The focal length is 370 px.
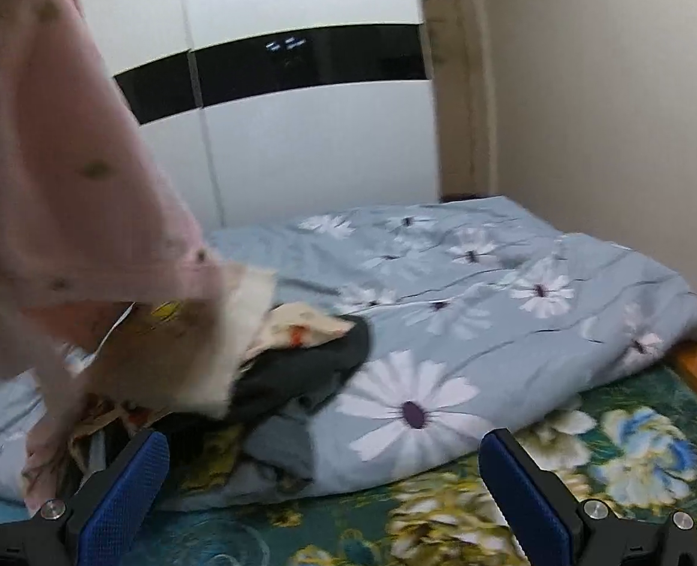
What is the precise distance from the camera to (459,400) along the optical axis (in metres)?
0.450

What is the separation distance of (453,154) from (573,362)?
2.971 m

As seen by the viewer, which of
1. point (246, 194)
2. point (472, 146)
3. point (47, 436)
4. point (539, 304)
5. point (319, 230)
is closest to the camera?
point (47, 436)

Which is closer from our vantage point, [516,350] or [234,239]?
[516,350]

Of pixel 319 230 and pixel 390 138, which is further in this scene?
pixel 390 138

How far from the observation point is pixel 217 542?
344 millimetres

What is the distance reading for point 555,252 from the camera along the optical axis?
0.696 meters

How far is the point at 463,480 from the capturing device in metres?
0.398

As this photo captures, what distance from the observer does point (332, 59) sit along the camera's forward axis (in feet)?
4.492

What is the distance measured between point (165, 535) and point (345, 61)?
1.660m

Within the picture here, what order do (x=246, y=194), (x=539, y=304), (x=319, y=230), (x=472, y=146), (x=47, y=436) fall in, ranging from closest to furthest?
(x=47, y=436)
(x=539, y=304)
(x=319, y=230)
(x=246, y=194)
(x=472, y=146)

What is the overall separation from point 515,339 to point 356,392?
0.264 meters

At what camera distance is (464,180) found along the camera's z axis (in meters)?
3.195

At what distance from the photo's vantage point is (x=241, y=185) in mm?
1527

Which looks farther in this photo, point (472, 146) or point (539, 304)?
point (472, 146)

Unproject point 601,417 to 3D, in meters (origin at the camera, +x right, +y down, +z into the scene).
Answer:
(0.390, 0.189, 0.435)

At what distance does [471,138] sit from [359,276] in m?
2.770

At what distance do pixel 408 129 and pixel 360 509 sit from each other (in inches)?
60.39

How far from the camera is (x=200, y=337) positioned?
40.0cm

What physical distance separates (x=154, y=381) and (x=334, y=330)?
248 mm

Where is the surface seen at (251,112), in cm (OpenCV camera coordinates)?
(-39.4, -73.5, 140.7)

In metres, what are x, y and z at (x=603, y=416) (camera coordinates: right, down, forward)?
(0.395, 0.187, 0.436)

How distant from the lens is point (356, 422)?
0.451 m
